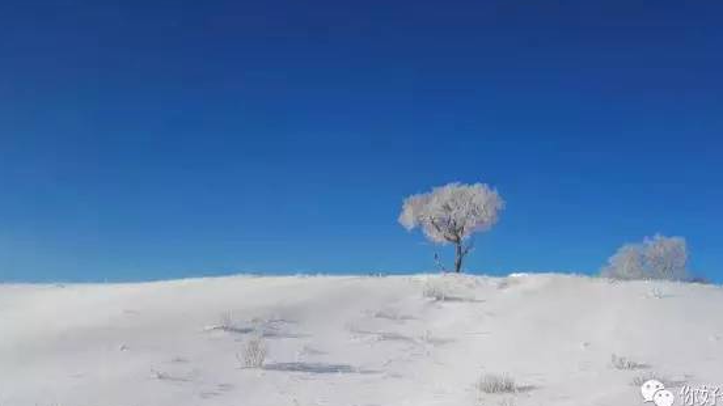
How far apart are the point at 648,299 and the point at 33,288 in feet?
64.0

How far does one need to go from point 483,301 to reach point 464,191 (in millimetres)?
23136

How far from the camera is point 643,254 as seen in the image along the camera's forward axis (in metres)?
43.1

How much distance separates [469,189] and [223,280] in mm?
22037

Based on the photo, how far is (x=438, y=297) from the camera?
18.9 meters

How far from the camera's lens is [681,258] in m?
42.1

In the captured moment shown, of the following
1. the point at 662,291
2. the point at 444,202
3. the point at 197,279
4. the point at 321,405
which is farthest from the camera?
the point at 444,202

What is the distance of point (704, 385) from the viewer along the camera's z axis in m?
10.8

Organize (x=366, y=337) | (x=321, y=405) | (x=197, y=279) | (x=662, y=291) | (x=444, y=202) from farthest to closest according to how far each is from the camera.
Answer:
1. (x=444, y=202)
2. (x=197, y=279)
3. (x=662, y=291)
4. (x=366, y=337)
5. (x=321, y=405)

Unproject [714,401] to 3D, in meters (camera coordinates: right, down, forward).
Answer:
(5.06, 2.84, 9.98)

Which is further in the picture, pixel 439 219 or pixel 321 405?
pixel 439 219

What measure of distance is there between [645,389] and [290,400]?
5305 millimetres

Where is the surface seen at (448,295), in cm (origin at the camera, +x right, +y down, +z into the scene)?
(241, 255, 1933)

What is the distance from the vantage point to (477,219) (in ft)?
132

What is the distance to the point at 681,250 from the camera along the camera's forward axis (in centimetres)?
4233

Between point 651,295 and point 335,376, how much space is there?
34.2ft

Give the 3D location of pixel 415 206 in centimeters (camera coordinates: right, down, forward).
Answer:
(330, 20, 4234)

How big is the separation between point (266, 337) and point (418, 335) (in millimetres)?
3330

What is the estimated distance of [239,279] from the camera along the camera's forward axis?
22602mm

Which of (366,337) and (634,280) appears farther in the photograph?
(634,280)

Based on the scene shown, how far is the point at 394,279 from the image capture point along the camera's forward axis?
858 inches

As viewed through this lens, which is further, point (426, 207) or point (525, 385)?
point (426, 207)

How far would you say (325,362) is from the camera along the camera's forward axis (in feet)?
43.4
